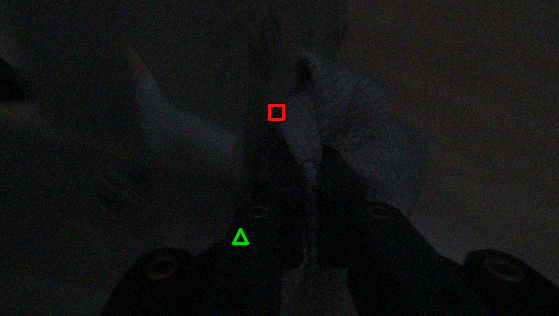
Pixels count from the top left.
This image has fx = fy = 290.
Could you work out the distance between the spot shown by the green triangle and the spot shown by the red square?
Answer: Around 5.5 cm
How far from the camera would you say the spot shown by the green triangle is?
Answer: Around 6.4 cm
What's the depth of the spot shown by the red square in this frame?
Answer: Around 10.6 cm
